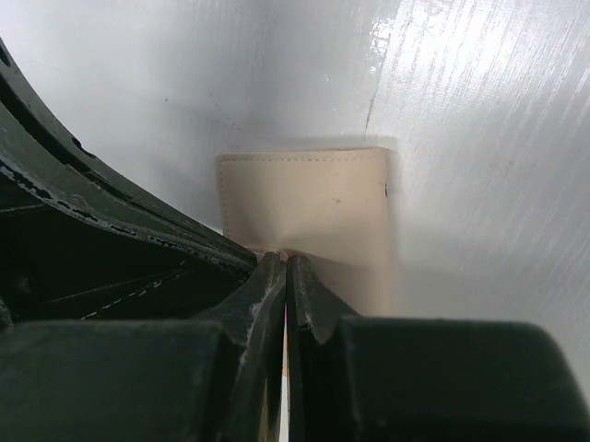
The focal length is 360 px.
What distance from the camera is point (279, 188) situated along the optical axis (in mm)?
149

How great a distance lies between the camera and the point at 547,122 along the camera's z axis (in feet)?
0.380

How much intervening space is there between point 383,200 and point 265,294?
0.211ft

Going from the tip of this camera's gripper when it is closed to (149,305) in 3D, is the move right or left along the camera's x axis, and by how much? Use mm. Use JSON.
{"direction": "left", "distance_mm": 47}

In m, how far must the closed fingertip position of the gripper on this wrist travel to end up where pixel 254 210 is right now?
0.028

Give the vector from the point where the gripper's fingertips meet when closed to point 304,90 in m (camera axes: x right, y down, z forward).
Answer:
(0.007, -0.072, 0.001)

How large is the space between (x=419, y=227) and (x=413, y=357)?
118 millimetres

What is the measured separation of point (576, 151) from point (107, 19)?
22.1 centimetres

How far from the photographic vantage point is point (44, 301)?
0.103 meters

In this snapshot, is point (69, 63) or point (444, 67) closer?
point (444, 67)

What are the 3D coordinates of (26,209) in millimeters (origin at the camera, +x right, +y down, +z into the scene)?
(-65, -2, 88)

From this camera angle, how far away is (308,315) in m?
0.084

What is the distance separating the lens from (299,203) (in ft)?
0.480

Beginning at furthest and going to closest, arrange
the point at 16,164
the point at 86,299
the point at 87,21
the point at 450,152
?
the point at 87,21, the point at 450,152, the point at 86,299, the point at 16,164

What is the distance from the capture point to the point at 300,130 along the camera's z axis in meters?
0.156

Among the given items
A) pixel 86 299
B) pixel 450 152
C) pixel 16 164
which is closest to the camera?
pixel 16 164

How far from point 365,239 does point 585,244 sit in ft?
0.238

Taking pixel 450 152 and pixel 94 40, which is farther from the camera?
pixel 94 40

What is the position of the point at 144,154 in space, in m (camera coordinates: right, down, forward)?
(-0.083, -0.036, 0.203)

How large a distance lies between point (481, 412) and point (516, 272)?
121mm

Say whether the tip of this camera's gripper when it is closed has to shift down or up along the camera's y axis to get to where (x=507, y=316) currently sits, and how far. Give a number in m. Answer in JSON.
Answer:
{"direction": "down", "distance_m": 0.019}

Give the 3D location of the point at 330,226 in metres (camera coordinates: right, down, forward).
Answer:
(0.015, 0.003, 0.143)

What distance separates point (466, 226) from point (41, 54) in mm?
260

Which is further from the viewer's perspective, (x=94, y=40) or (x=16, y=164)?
(x=94, y=40)

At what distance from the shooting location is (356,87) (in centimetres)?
14.1

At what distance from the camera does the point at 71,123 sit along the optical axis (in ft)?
0.740

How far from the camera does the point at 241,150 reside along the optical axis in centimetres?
17.3
